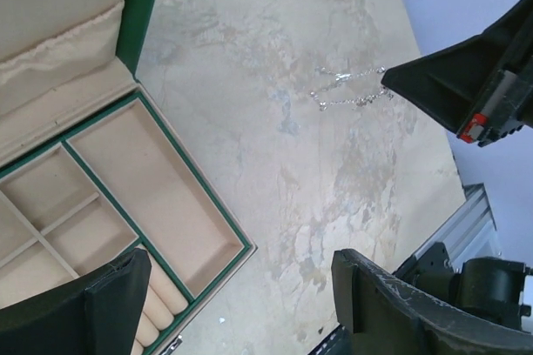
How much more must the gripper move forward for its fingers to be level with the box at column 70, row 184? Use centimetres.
9.9 centimeters
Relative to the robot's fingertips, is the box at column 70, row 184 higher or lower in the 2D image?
higher
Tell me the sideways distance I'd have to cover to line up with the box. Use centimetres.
left by 12.8 centimeters
